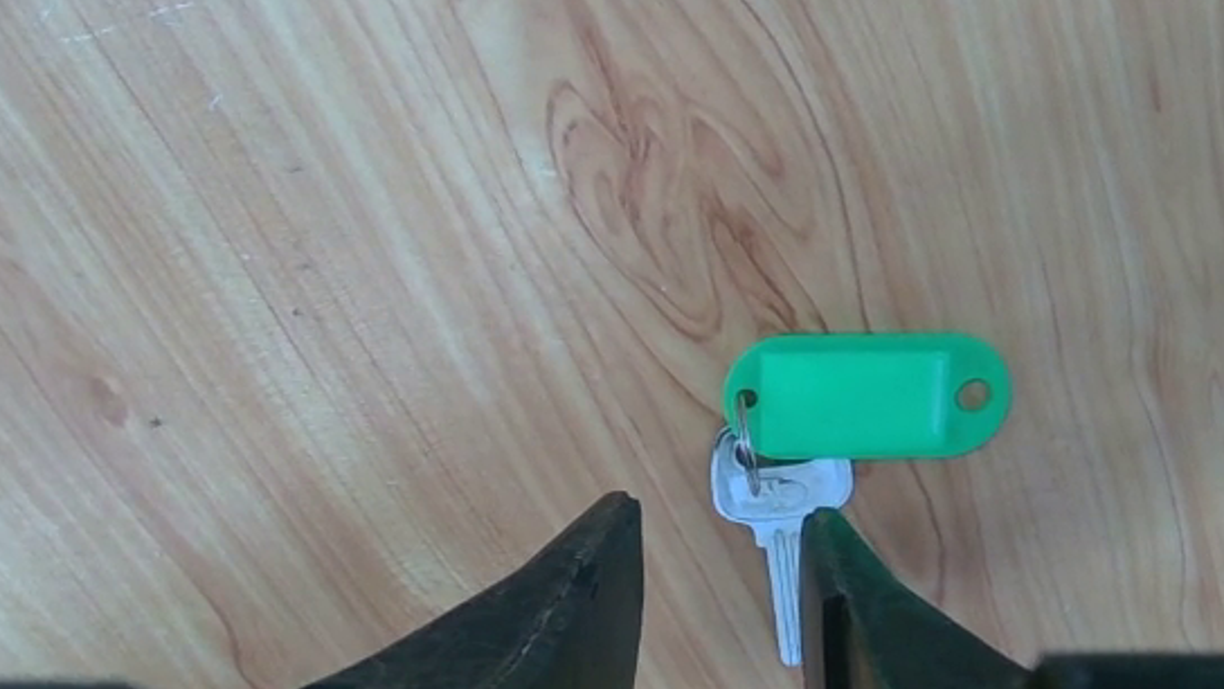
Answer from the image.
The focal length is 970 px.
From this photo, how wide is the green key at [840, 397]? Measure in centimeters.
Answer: Approx. 2.2 centimeters
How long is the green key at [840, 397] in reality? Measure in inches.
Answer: Approx. 1.9 inches
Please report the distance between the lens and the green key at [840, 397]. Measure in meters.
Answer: Approx. 0.163 meters
